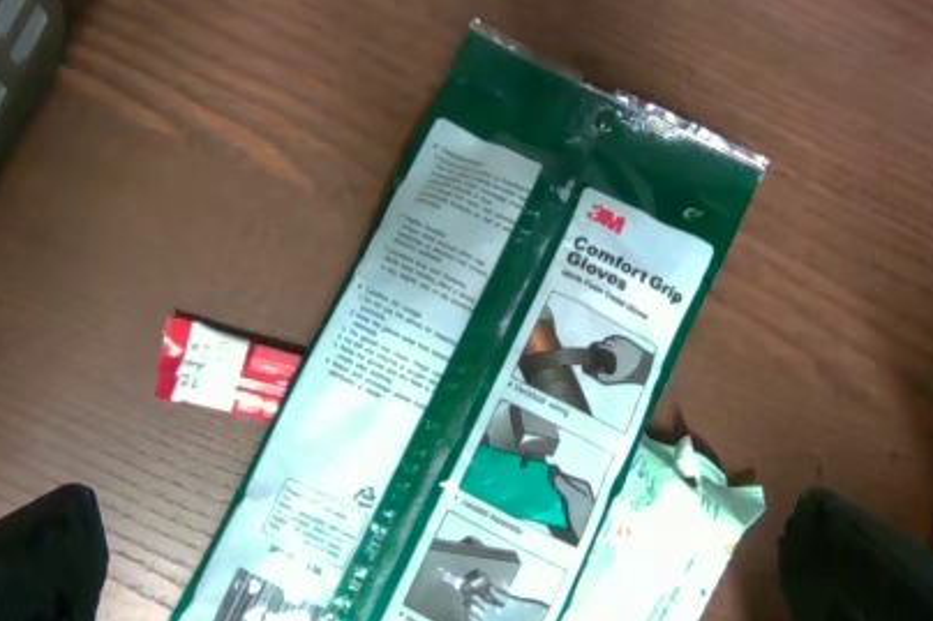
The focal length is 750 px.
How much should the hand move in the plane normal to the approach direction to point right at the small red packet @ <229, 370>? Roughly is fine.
In the end effector's frame, pointing the fingers straight at the small red packet @ <229, 370> calls for a shift of 8 centimetres left and 10 centimetres down.
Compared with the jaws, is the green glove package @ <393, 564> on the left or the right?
In the photo, the green glove package @ <393, 564> is found to the left of the gripper.
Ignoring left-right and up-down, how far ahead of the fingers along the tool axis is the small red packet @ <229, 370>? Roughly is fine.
Moving straight along its axis, the tool tip reaches the level of the small red packet @ <229, 370> after 18 centimetres.
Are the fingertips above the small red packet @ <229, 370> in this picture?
Nope.
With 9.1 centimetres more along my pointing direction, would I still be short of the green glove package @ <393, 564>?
Yep
